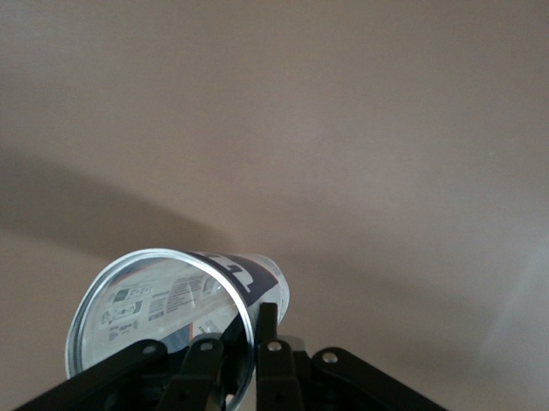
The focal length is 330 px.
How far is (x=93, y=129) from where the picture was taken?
1.094ft

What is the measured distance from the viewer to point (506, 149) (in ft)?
1.524

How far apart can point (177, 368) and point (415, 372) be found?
533 mm

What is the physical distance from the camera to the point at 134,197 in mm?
359

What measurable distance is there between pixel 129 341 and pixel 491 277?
533 mm

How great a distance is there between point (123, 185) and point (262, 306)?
260 millimetres

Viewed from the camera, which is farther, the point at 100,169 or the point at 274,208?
the point at 274,208

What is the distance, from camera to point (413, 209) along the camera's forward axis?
0.450 m

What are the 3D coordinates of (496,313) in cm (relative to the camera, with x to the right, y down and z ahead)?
(35.9, 17.2, 54.0)

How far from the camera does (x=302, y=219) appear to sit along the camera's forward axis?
0.414 metres

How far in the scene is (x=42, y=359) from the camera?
37.8 centimetres

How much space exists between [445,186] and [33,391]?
0.574 meters

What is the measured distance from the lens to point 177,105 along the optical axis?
347 millimetres

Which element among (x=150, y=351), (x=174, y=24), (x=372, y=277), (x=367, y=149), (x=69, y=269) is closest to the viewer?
(x=150, y=351)

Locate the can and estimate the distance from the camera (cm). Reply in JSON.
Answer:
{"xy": [164, 300], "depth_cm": 21.9}

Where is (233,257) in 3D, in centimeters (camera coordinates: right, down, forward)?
(-2.6, 2.8, 19.7)

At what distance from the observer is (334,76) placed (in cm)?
38.0

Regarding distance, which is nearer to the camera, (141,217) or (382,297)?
(141,217)
